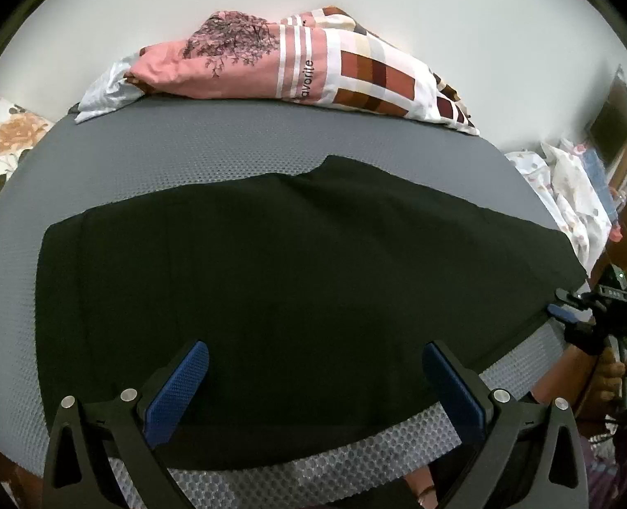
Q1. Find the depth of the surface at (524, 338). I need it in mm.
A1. 193 millimeters.

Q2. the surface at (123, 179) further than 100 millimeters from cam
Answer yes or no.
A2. Yes.

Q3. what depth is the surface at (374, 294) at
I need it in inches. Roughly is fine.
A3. 7 inches.

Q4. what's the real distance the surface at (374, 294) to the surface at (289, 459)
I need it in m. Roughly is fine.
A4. 0.12 meters.

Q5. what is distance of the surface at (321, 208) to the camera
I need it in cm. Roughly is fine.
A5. 21 centimeters.

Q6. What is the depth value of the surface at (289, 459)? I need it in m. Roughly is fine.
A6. 0.11 meters.

